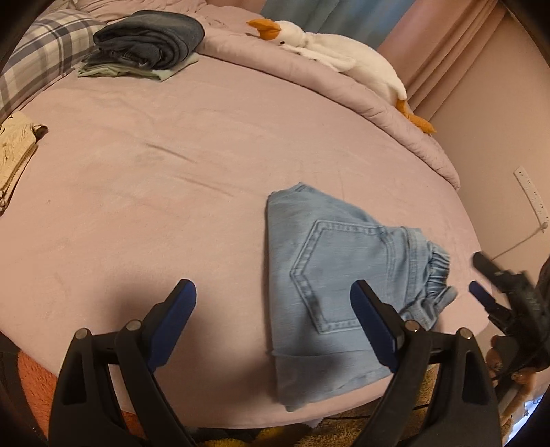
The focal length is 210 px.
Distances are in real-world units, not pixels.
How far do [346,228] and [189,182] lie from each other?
149 mm

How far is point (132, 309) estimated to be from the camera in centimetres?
11.2

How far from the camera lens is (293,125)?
32.4 cm

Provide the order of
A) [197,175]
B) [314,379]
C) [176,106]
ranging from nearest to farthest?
[314,379] < [197,175] < [176,106]

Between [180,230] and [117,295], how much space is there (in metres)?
0.074

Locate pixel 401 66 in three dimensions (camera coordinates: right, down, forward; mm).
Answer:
(813, -1029, 894)

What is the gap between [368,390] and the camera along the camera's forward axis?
0.454ft

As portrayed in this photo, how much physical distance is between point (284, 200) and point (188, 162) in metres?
0.107

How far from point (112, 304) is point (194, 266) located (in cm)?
7.1

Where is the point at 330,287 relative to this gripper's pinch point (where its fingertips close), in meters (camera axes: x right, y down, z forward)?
(0.040, 0.011, 0.015)

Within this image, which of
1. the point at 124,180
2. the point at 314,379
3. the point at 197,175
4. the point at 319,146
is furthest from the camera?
the point at 319,146

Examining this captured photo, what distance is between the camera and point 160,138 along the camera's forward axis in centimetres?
20.0

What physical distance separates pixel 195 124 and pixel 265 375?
27.8 cm

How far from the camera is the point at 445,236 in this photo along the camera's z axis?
1.235 ft

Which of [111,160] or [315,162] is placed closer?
[111,160]

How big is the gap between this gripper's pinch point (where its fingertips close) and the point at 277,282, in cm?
1.8

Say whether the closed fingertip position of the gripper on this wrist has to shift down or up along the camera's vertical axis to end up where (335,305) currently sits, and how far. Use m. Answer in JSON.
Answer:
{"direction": "down", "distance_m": 0.022}

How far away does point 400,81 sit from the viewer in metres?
0.587

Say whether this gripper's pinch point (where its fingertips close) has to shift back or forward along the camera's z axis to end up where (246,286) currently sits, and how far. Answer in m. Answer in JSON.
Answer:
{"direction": "forward", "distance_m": 0.028}

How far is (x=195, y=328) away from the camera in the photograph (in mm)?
126

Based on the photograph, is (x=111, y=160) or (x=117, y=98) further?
(x=117, y=98)

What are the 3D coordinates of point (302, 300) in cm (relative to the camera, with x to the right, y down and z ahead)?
(1.8, 5.1, 13.7)

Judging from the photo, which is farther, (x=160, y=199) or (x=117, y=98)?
(x=117, y=98)

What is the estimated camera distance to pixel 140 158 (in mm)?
176

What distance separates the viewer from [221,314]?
139mm

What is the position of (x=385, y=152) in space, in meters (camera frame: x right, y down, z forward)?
(0.269, -0.180, 0.452)

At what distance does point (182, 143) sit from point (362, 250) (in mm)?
216
